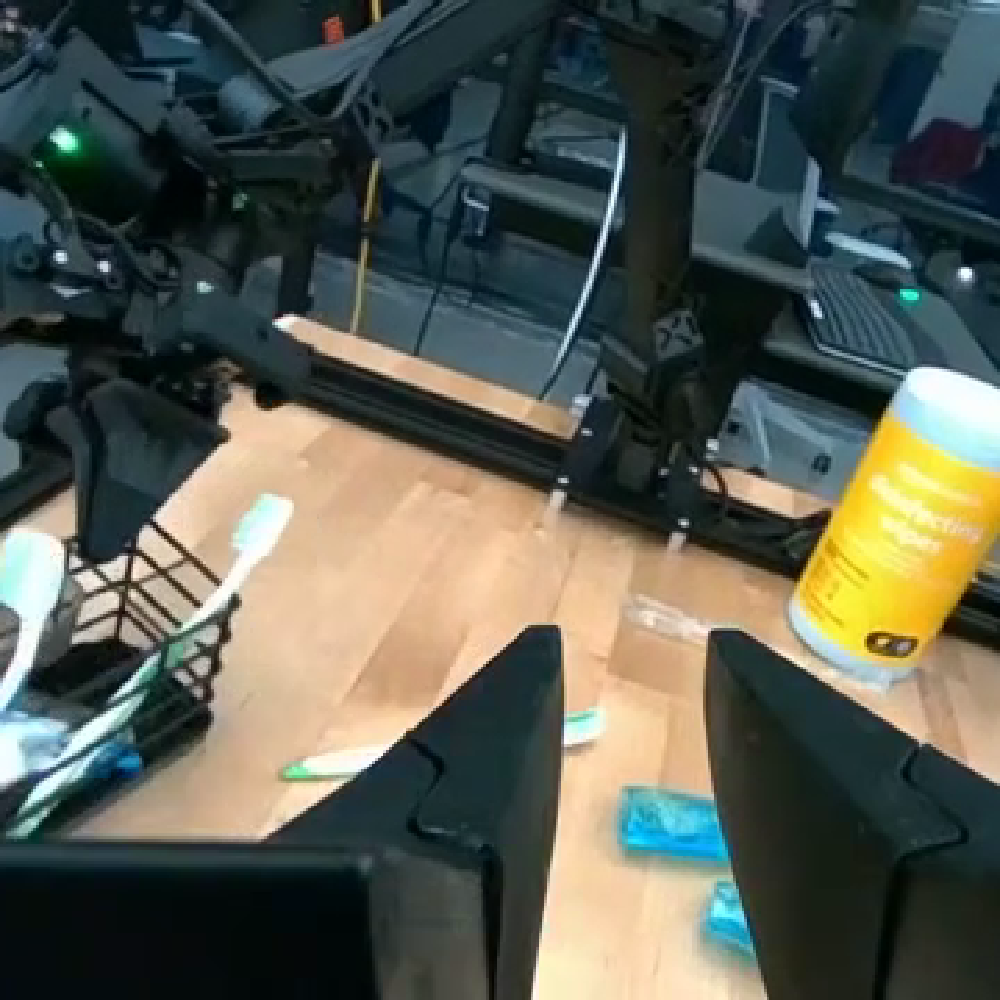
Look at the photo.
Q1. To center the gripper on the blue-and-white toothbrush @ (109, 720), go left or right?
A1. Left.

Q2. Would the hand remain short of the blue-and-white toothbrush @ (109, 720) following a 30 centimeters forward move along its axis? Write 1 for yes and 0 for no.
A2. 0

